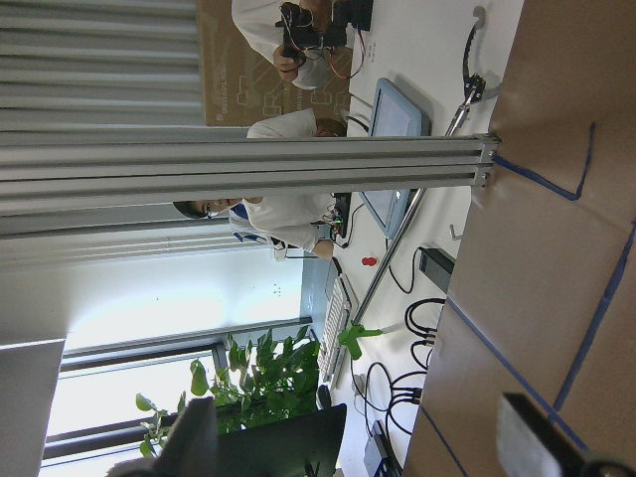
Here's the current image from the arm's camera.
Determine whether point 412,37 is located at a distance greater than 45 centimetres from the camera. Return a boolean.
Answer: true
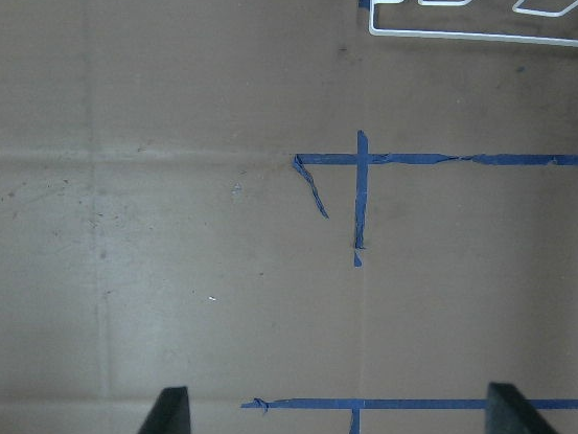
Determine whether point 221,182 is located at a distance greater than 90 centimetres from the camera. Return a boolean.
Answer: false
